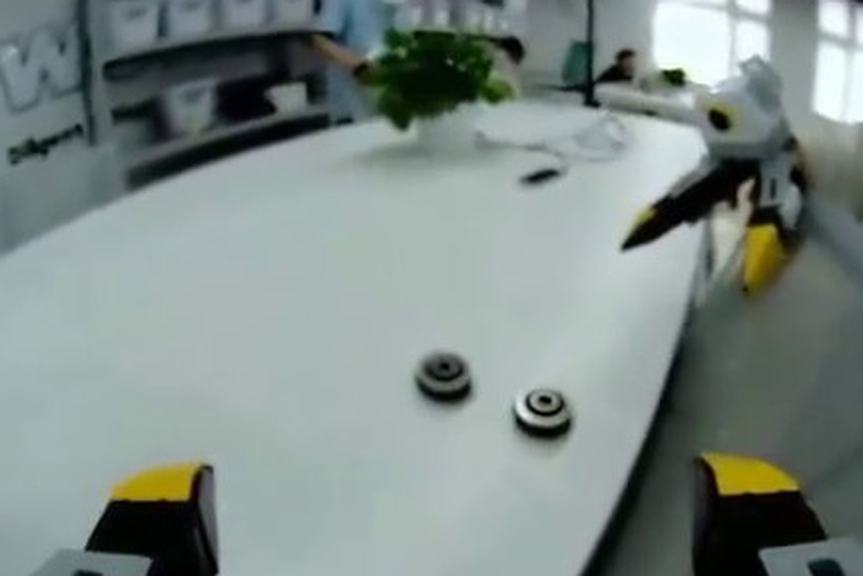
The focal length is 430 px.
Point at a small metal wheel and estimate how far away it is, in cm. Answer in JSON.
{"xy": [443, 377], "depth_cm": 31.1}
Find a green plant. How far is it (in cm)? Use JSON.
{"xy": [429, 74], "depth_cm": 84.8}
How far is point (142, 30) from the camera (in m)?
1.419
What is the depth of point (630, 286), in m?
0.457
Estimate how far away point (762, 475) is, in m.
0.076
